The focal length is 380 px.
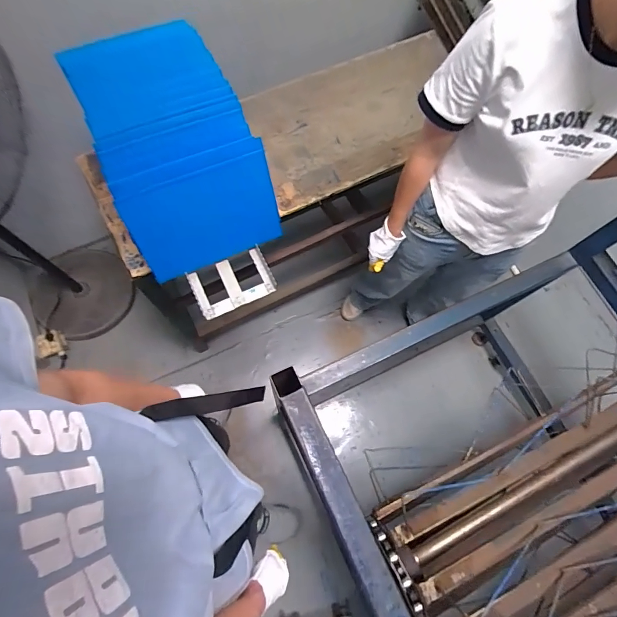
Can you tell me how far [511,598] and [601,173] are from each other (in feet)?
2.74

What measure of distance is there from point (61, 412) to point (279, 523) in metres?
1.29

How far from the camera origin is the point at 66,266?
1511 mm

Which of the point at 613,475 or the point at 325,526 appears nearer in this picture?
the point at 613,475

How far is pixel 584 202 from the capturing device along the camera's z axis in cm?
136.8

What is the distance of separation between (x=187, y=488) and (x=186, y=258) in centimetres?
52.0

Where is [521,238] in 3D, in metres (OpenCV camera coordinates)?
(0.479, -0.157, 0.849)

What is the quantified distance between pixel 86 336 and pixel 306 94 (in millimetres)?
1228

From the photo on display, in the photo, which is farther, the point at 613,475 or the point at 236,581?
the point at 613,475

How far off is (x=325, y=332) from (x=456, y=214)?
0.92 metres

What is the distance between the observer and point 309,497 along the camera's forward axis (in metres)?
1.40

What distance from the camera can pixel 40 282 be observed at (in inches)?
58.36

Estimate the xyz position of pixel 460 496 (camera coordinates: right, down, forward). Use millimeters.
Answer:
(277, 342, 685)

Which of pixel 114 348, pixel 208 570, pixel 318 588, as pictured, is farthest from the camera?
pixel 114 348

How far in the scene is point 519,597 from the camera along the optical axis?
24.09 inches

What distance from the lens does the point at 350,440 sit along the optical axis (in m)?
1.50

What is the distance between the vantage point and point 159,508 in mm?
392

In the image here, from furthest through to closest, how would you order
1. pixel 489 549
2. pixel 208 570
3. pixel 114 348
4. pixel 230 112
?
pixel 114 348, pixel 230 112, pixel 489 549, pixel 208 570

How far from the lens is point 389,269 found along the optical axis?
46.80 inches

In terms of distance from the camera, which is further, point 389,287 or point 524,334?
point 524,334

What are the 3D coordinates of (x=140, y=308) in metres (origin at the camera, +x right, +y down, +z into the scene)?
(-0.696, -0.001, 1.561)

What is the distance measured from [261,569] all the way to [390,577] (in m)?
0.22

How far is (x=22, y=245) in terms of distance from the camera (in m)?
1.27
